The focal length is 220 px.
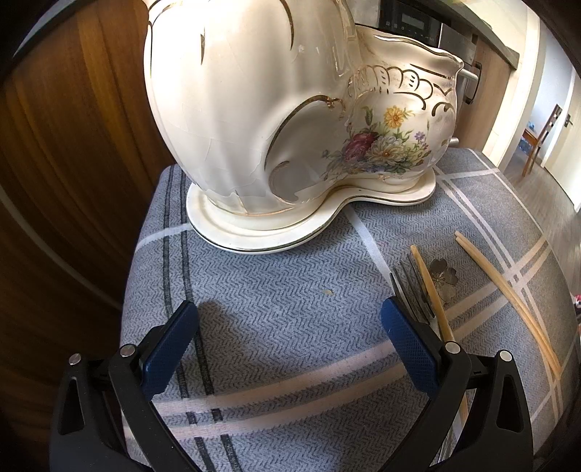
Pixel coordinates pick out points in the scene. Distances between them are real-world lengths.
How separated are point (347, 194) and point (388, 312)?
71 millimetres

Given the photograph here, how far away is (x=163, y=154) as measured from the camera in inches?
10.41

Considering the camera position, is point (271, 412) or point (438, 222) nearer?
point (271, 412)

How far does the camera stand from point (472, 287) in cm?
11.4

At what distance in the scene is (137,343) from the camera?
0.323 ft

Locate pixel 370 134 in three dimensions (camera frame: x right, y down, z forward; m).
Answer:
(0.036, -0.047, 0.088)

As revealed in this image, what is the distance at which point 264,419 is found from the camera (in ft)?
0.262

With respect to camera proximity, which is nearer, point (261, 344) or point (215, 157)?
point (215, 157)

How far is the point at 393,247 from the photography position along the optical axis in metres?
0.135

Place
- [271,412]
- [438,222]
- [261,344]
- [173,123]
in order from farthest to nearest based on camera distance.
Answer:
[438,222]
[261,344]
[271,412]
[173,123]

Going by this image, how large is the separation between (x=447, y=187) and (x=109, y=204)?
447mm

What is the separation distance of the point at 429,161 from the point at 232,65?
0.113 metres

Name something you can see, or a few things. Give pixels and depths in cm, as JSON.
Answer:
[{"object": "cream ceramic holder", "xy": [291, 109], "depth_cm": 5.8}, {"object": "single pale chopstick", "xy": [432, 294], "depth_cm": 11.2}, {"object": "fork", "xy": [409, 287], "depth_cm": 11.8}, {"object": "table", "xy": [276, 291], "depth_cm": 12.0}]

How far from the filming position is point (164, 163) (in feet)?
0.900

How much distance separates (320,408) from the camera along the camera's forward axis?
0.083 metres

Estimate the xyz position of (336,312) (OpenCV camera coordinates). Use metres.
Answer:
(0.024, 0.038, 0.112)

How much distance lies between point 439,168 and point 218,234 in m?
0.220

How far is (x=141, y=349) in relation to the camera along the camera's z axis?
0.210 feet
